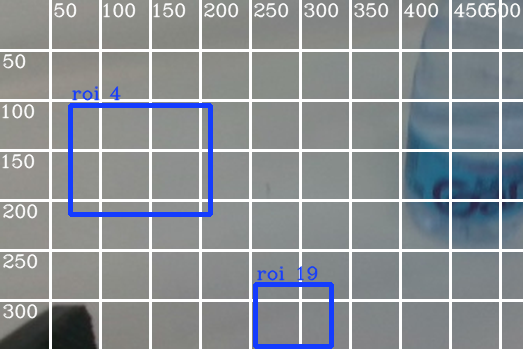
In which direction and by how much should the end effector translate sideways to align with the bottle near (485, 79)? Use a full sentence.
The side offset from the fingertips to the bottle near (485, 79) works out to 0.054 m to the right.
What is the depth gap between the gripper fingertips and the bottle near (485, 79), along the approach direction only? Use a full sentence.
For the fingertips to be even with the bottle near (485, 79), the arm must advance 0.188 m.
